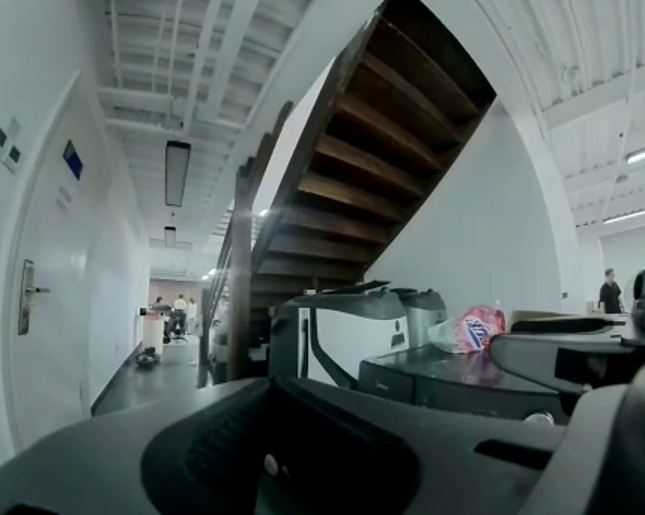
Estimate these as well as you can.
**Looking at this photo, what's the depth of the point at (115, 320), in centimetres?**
199.5 centimetres.

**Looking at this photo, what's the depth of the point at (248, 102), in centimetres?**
169.7 centimetres.

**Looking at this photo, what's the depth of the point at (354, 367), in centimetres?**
97.2 centimetres.

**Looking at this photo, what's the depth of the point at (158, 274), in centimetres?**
376.2 centimetres.

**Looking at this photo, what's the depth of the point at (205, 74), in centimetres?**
128.2 centimetres.

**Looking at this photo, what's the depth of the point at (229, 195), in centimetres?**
287.9 centimetres.

